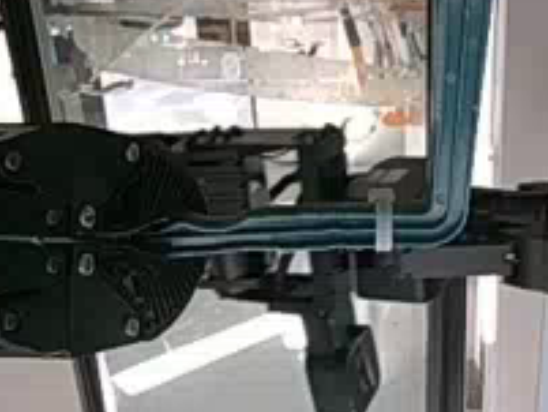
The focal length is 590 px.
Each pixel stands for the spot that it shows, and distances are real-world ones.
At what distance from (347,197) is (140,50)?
0.451 m

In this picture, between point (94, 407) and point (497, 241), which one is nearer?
point (497, 241)

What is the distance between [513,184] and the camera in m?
0.518

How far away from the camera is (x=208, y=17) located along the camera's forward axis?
2.184ft

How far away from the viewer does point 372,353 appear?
36.8 centimetres

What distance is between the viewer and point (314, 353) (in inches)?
13.74

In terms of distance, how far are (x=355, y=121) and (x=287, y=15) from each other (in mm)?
131

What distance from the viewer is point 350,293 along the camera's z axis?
344 mm

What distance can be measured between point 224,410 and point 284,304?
486 millimetres

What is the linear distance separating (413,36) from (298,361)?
0.406 meters

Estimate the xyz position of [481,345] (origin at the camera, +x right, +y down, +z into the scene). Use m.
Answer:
(0.220, 0.148, 0.596)

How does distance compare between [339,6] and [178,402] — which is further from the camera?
[178,402]

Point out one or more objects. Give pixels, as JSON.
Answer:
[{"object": "basket handle", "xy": [453, 80]}]

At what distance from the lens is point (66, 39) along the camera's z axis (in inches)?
28.18

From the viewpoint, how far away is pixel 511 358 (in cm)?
56.0

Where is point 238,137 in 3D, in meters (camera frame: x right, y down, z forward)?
(-0.018, -0.037, 0.340)

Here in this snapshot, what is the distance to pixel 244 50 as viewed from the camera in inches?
26.11

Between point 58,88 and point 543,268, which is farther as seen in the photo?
point 58,88
